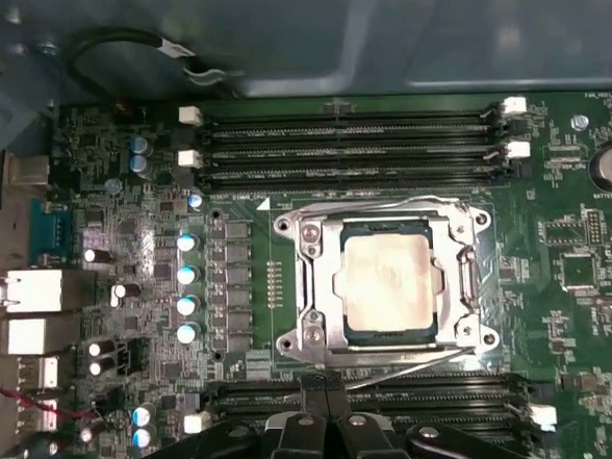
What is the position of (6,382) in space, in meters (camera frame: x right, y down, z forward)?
(-0.123, 0.063, 0.165)

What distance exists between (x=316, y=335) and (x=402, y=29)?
13.0cm

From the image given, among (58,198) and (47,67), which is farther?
(58,198)

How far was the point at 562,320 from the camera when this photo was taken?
0.636 ft

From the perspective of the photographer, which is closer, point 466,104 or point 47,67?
point 47,67

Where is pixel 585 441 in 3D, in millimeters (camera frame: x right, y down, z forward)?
(128, 97, 189)

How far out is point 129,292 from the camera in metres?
0.18

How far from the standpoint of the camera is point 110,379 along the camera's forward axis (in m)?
0.19

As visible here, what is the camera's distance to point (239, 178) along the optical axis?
0.20 meters

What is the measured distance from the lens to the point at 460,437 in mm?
106

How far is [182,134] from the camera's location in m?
0.18

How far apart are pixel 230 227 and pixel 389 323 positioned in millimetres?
84

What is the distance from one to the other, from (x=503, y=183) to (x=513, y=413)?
10.5 centimetres

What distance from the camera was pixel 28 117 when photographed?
0.489 ft

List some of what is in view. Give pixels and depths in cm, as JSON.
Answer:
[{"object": "green motherboard", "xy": [123, 186], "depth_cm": 19.7}, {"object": "cpu", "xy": [388, 278], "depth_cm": 18.6}]

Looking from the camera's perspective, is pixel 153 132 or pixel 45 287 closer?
pixel 45 287

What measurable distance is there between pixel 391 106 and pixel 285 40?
2.58 inches

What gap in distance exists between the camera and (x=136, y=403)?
18.7 centimetres
